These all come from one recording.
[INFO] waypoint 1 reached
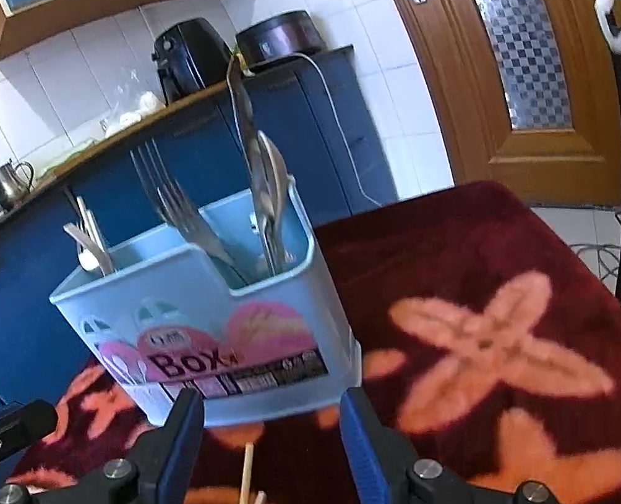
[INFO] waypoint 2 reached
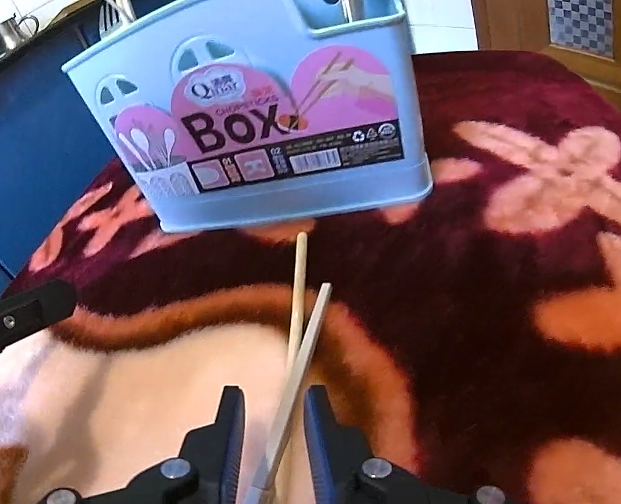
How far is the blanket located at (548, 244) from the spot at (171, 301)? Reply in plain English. Around 19.3 cm.
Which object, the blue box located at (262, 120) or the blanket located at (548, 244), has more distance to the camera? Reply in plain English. That would be the blue box.
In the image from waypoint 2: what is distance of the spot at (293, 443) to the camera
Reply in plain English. I'd estimate 11.9 cm.
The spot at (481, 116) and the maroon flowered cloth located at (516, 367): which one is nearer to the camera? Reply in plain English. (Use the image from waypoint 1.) The maroon flowered cloth located at (516, 367), by the look of it.
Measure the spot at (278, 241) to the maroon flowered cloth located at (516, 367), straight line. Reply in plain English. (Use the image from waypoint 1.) ~17.3 cm
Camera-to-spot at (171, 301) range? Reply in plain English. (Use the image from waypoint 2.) Roughly 19.0 cm from the viewpoint.
